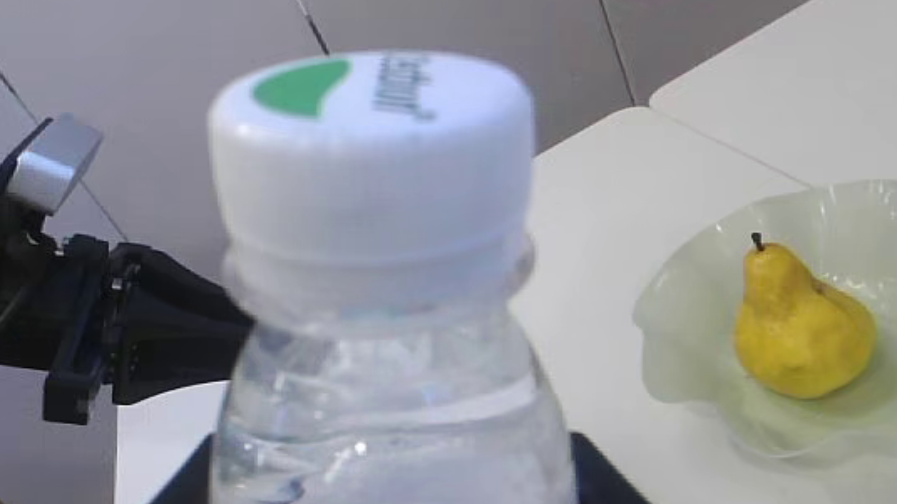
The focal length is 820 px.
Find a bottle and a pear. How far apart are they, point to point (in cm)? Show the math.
Bottle: pixel (390, 464), depth ≈ 10.2 cm
Pear: pixel (802, 327), depth ≈ 46.5 cm
Difference in the image plane ≈ 22.8 cm
Depth difference = 46.5 - 10.2 = 36.3 cm
Straight-line distance = sqrt(difference in the image plane^2 + depth difference^2) = sqrt(22.8^2 + 36.3^2) = 42.9 cm
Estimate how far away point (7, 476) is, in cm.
131.9
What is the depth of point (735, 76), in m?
0.830
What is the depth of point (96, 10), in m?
1.072
